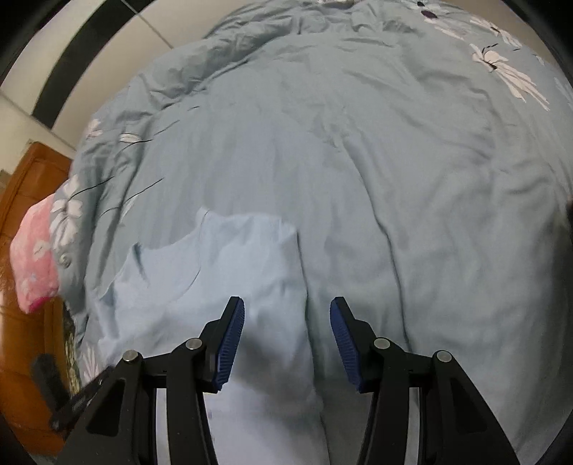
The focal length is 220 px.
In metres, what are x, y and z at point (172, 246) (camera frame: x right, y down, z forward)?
(-0.154, 0.005, 0.270)

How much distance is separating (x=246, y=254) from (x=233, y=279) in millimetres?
28

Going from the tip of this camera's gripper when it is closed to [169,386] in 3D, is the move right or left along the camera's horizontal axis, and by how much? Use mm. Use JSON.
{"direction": "left", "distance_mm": 39}

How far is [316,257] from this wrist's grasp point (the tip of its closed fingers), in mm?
66

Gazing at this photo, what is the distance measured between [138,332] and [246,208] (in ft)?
0.81

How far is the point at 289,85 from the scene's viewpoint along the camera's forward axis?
11.12 inches

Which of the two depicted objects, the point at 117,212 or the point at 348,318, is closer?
the point at 348,318

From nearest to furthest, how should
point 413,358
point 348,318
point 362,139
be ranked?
point 413,358, point 348,318, point 362,139

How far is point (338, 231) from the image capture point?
18.4cm

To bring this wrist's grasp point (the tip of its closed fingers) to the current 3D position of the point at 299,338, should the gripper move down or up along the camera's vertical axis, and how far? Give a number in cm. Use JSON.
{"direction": "down", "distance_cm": 4.1}

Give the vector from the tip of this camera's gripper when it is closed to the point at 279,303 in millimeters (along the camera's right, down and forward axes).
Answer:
(-7, 16, 56)

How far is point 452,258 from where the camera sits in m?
0.14

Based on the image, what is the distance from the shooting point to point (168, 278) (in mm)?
255

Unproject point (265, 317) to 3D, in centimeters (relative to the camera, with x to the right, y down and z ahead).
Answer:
(-1.8, 6.6, 18.6)

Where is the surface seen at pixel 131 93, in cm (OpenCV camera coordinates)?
(-46.1, -44.7, 41.9)

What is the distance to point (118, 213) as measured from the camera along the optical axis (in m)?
0.38

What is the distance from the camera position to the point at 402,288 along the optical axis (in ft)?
0.48

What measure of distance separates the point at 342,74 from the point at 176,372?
365 mm

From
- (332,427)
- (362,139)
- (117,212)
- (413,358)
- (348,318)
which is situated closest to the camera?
(413,358)

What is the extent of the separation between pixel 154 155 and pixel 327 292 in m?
0.45

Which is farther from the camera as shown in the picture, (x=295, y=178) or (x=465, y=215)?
(x=295, y=178)

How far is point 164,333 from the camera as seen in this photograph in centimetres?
23.0

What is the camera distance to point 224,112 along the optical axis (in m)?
0.32

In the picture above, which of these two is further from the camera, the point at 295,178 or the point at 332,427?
the point at 295,178

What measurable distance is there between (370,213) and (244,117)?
0.800 ft

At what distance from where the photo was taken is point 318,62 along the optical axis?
0.899ft

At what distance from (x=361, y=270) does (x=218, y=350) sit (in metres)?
0.13
